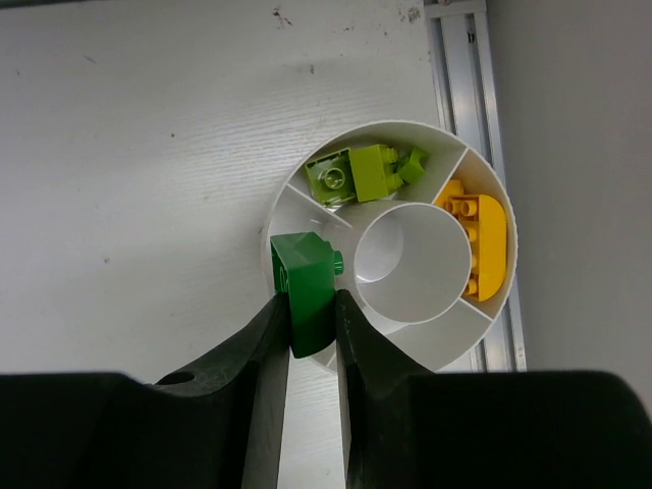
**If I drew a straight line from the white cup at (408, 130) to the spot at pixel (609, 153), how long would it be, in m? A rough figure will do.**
0.15 m

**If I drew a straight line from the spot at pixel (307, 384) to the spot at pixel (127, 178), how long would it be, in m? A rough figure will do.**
0.20 m

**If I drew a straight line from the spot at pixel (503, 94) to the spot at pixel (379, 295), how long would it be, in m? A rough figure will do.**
0.22 m

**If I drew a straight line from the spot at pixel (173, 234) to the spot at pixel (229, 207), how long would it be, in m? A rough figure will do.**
0.04 m

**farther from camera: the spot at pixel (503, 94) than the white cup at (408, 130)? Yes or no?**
Yes

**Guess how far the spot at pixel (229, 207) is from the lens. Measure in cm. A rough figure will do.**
30 cm

